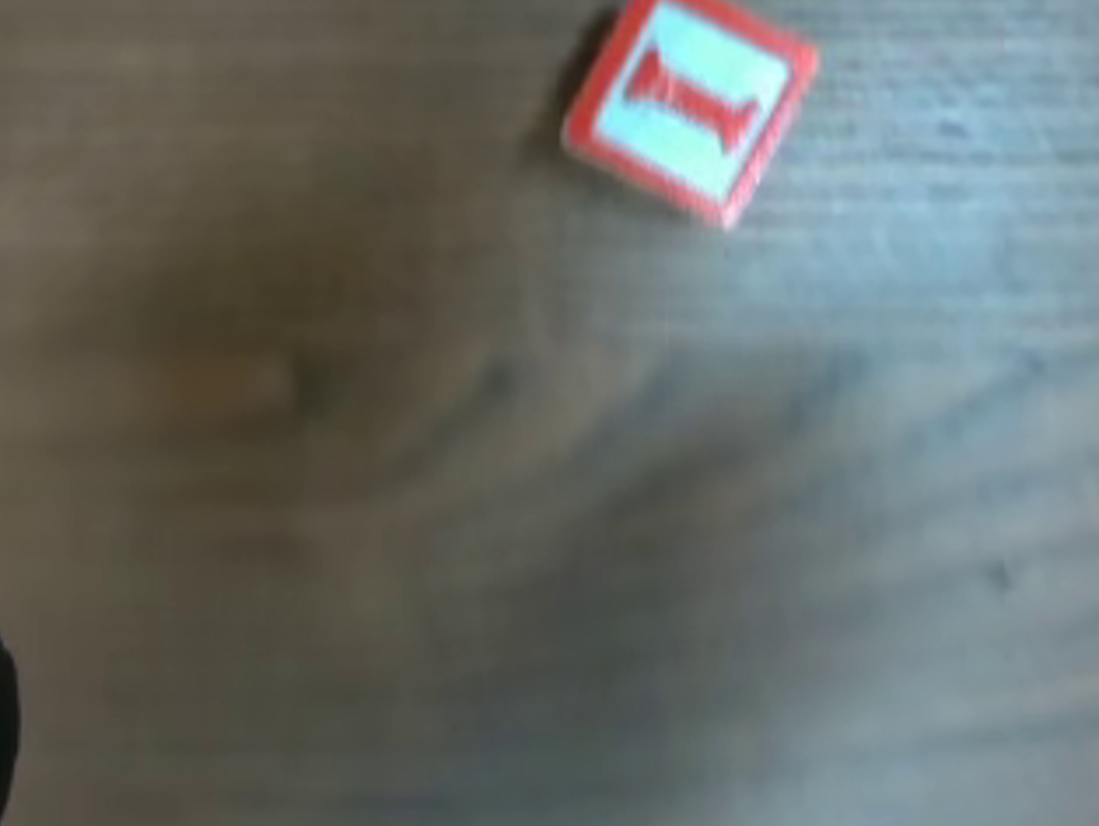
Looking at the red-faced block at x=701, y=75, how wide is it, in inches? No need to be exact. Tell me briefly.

Measured across, the red-faced block at x=701, y=75 comes to 1in.

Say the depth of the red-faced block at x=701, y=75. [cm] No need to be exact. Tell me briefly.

The range from the camera to the red-faced block at x=701, y=75 is 17cm.

